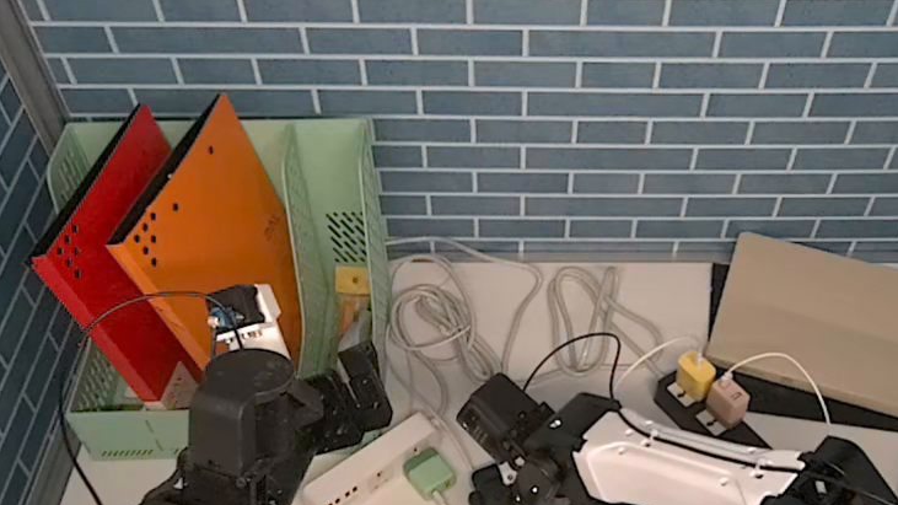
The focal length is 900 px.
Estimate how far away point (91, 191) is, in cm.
85.7
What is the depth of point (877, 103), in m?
1.08
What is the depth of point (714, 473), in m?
0.62
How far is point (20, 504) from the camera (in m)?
1.04
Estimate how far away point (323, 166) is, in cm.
103.5
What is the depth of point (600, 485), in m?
0.70
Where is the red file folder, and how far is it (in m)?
(75, 253), 0.842 m
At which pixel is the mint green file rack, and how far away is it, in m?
(81, 148), 1.003 m
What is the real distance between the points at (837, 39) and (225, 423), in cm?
80.9
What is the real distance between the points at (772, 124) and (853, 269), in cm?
26.6
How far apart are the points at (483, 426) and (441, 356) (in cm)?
31.8
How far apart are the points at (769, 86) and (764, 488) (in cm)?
63.3
